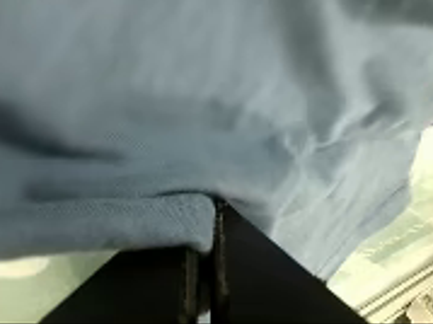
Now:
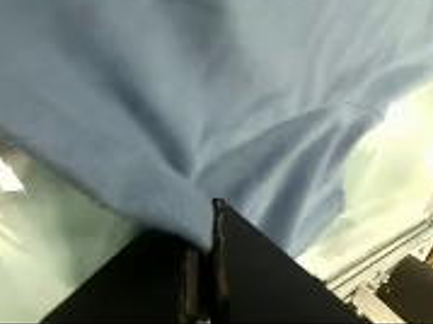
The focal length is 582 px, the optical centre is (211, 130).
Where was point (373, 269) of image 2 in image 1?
[432, 279]
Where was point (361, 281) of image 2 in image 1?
[418, 293]
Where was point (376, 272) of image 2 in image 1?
out of view
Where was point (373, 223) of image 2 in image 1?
[431, 238]
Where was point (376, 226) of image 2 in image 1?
out of view
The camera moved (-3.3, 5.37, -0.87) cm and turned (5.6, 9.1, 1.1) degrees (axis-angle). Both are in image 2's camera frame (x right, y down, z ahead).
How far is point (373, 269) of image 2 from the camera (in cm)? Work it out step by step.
Match in image 1: (432, 279)
Lens distortion: small
Corrected for the turn = (432, 279) rotated by (-5.6, -9.1, -1.1) degrees = (339, 330)
Shift in y = 330 - 269 = 61 px
Pixels from centre = 330 - 130 = 200 px
Depth = (focal length * move down - pixels from centre * move ahead) / shift = (582 * 5.37 - 200 * (-0.87)) / 61 = (3125.34 - (-174)) / 61 = 3299.34 / 61 = 54.1 cm
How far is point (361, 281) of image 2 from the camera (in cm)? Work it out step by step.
Match in image 1: (418, 293)
Lens distortion: small
Corrected for the turn = (418, 293) rotated by (-5.6, -9.1, -1.1) degrees = (327, 345)
Shift in y = 345 - 281 = 64 px
Pixels from centre = 345 - 130 = 215 px
Depth = (focal length * move down - pixels from centre * move ahead) / shift = (582 * 5.37 - 215 * (-0.87)) / 64 = (3125.34 - (-187.05)) / 64 = 3312.39 / 64 = 51.8 cm
